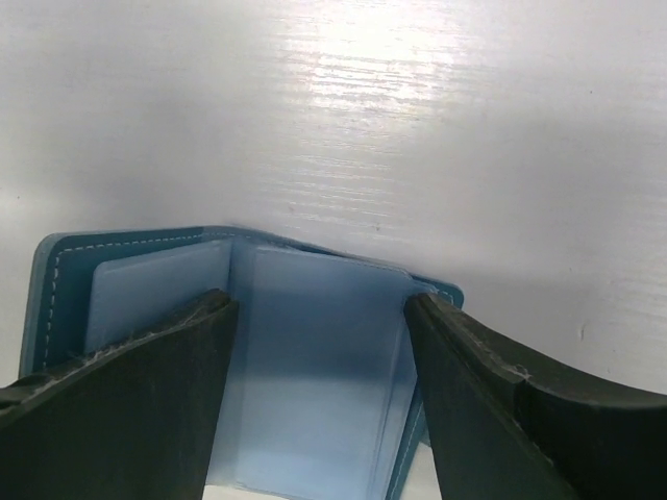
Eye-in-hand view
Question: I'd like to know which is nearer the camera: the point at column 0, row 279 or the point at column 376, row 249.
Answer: point at column 376, row 249

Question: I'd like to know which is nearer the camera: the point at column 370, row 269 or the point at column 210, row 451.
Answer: point at column 210, row 451

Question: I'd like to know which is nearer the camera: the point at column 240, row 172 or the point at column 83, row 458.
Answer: point at column 83, row 458

